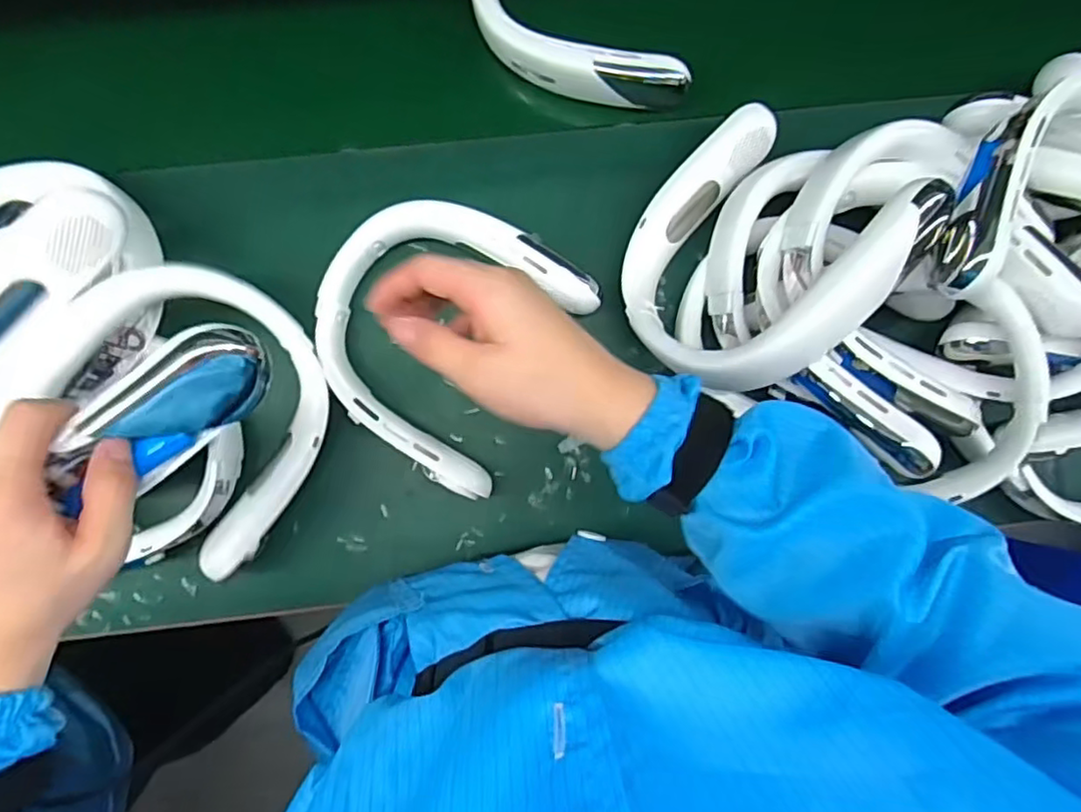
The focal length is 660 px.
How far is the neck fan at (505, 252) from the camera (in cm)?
54.0
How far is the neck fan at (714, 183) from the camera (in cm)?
49.2
